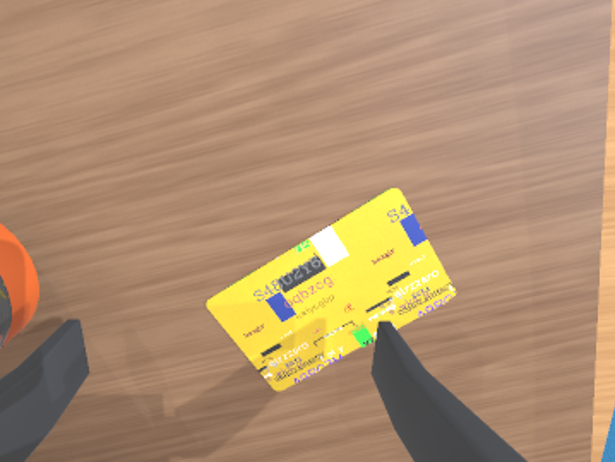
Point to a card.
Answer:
[334,291]

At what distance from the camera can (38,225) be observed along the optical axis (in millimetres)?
110

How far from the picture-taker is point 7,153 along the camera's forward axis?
10.0 cm

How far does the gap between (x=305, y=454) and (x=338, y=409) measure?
30 mm

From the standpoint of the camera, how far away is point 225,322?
0.133m

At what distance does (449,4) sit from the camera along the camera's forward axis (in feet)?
0.350

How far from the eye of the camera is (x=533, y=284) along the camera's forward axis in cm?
14.6

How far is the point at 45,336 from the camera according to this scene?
0.125 meters

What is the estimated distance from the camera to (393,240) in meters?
0.131

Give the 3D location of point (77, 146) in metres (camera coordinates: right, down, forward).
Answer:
(-0.079, -0.029, 0.103)

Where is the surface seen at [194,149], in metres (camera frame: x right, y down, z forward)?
(-0.040, -0.028, 0.109)

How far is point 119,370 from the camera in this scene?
13.5cm
